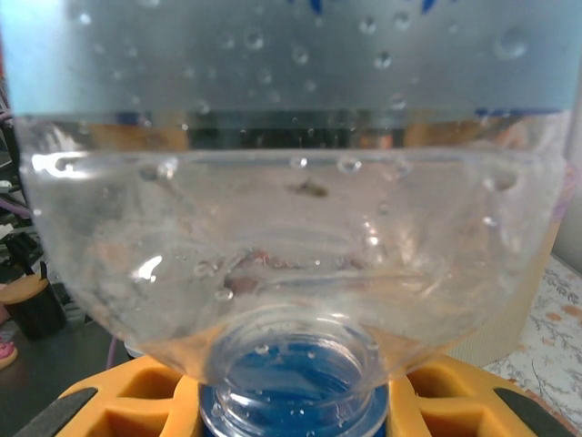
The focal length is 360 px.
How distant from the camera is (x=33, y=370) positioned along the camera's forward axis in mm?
571

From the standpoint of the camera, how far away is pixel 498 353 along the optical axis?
0.56m

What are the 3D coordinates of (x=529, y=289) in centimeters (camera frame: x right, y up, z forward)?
(33.3, -10.1, 49.7)

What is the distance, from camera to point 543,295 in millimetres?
676

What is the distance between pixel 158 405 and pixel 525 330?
28.22 inches

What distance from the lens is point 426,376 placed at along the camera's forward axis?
70 mm

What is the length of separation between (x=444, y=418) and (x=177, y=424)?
4.2 centimetres

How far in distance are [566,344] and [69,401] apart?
0.73 meters

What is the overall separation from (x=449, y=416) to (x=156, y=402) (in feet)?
0.16

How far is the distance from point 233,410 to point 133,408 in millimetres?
16

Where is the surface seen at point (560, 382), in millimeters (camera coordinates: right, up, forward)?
(395, -243, 523)

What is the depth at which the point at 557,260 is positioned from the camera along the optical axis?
75.5 cm

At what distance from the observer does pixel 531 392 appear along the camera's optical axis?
1.686 ft

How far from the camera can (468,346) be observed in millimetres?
522

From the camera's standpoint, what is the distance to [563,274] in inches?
28.24

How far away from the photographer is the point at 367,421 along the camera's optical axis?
0.06 meters

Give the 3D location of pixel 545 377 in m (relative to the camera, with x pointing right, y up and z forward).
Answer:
(0.380, -0.240, 0.533)
